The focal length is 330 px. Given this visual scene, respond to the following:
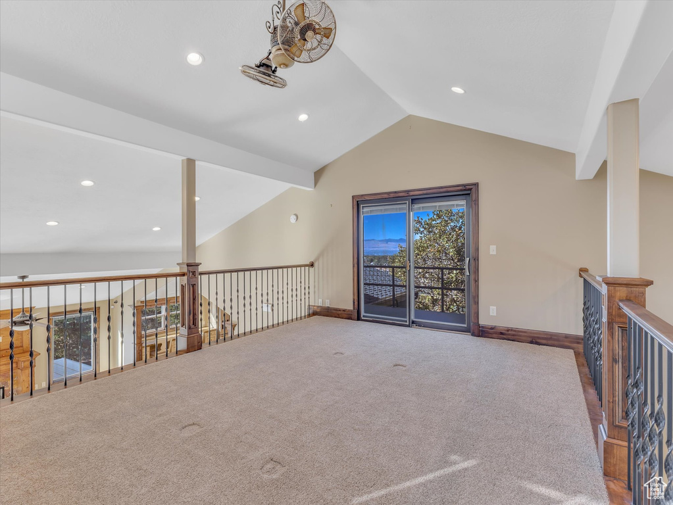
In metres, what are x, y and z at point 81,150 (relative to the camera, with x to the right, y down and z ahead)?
(-2.69, -1.08, 3.51)

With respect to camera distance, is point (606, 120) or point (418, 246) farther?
point (418, 246)

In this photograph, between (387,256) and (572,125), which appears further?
(387,256)

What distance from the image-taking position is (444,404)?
98.0 inches

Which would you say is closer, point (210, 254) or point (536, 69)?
point (536, 69)

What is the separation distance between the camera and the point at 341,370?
3.17 meters

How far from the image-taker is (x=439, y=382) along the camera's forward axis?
2.88 meters

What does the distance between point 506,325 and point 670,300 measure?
5.13 feet

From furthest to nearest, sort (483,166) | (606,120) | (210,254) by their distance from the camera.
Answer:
(210,254), (483,166), (606,120)

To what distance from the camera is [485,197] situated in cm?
428

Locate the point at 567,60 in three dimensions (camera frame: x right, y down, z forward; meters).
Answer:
(1.48, -1.23, 2.13)

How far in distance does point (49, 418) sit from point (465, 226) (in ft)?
15.0

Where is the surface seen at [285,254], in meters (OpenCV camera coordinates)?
(-0.95, 0.03, 6.18)

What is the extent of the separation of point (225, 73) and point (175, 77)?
45 centimetres

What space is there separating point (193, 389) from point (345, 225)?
3.36 meters

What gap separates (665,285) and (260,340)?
4.50 meters

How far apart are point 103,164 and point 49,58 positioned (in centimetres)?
146

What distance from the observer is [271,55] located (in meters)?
2.15

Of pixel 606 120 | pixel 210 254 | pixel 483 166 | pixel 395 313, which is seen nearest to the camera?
pixel 606 120

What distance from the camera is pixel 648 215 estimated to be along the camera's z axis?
3.46 meters

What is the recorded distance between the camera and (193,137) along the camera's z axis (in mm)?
3961

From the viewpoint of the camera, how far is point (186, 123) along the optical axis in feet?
12.2

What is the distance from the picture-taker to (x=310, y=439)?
2.03 metres
